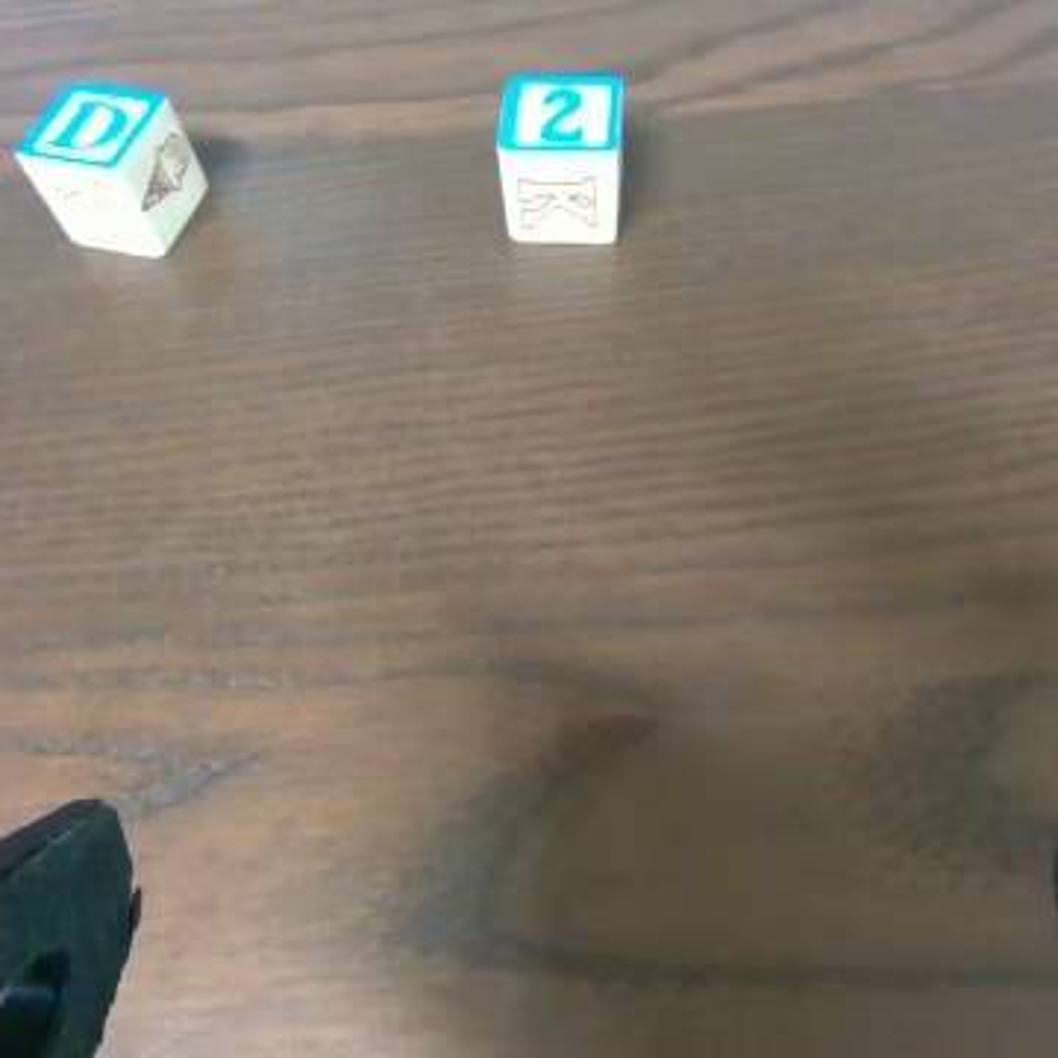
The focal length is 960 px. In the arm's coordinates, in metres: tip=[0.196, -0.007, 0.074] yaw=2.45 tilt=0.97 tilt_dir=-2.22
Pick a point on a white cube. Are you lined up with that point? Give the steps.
White cube: at (107, 157)
Where the gripper would land if it went straight down: (602, 972)
Offset right in the picture ≈ -0.124 m
Offset up in the picture ≈ 0.181 m
Picture right, in the arm's axes = (cos(yaw), sin(yaw)) = (cos(2.45), sin(2.45)) = (-0.770, 0.638)
Picture up, in the arm's axes = (-sin(yaw), cos(yaw)) = (-0.638, -0.770)
Move = offset right · picture right + offset up · picture up = -0.124 · (-0.770, 0.638) + 0.181 · (-0.638, -0.770) = (-0.020, -0.218) m
New position = tip + move = (0.196, -0.007) + (-0.020, -0.218) = (0.176, -0.225) m
Length of the move = √((-0.020)² + (-0.218)²) = 0.219 m
Lined up (within 0.02 m)? 0.219 ≥ 0.02, so no
